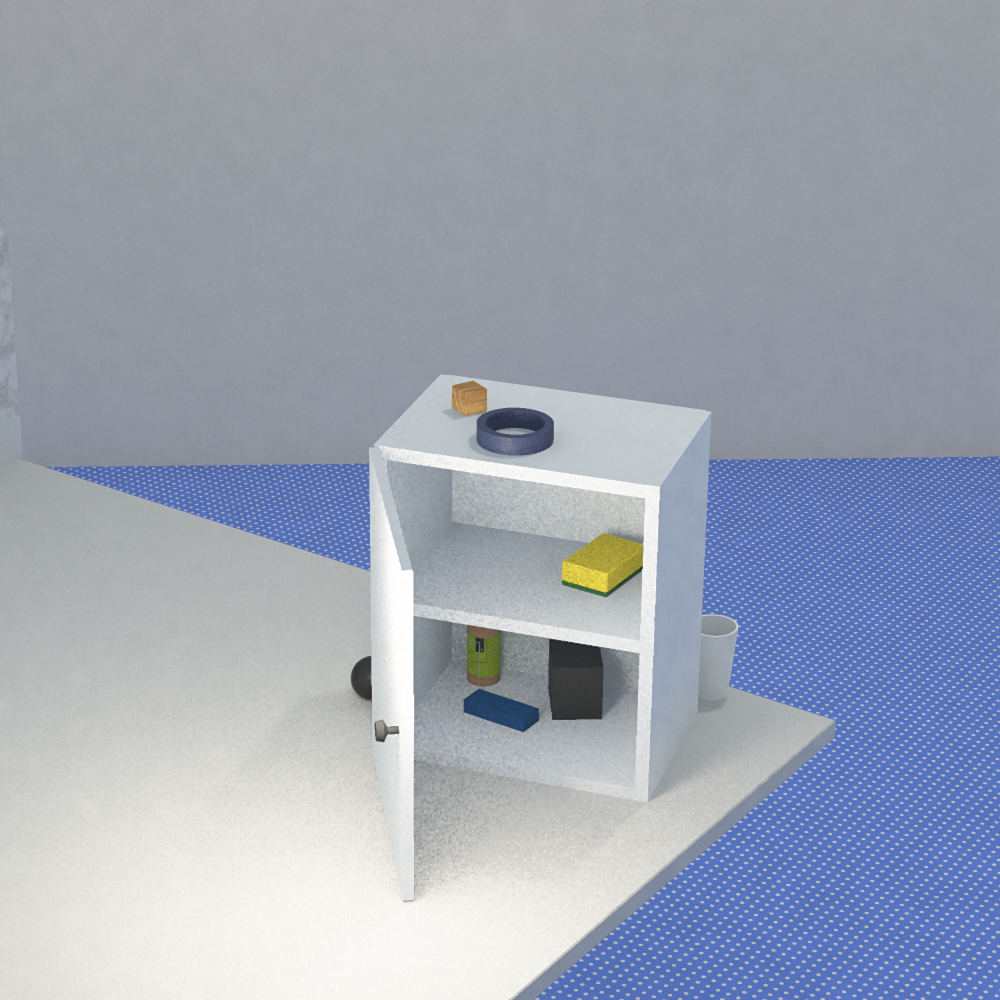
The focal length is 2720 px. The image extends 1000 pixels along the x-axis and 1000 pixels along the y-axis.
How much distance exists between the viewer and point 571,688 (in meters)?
3.681

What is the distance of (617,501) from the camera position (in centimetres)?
366.7

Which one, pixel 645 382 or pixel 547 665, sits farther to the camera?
pixel 645 382

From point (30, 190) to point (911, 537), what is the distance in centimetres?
204.1

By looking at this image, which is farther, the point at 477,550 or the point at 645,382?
the point at 645,382

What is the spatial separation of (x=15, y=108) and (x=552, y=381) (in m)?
1.323

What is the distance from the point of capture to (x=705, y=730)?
12.190ft

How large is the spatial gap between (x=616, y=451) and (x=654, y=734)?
0.376m

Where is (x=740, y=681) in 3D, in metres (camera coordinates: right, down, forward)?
(0.465, 0.351, 5.263)

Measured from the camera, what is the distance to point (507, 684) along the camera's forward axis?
3791 mm

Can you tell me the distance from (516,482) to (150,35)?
2373 mm

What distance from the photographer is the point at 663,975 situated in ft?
14.333

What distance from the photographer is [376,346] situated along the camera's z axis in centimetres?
606.1

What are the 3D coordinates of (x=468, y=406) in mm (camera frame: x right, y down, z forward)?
(-41, -122, 3542)

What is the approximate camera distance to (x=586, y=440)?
348.1 centimetres

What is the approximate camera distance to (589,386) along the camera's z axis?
241.26 inches

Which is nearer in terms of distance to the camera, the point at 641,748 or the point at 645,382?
the point at 641,748
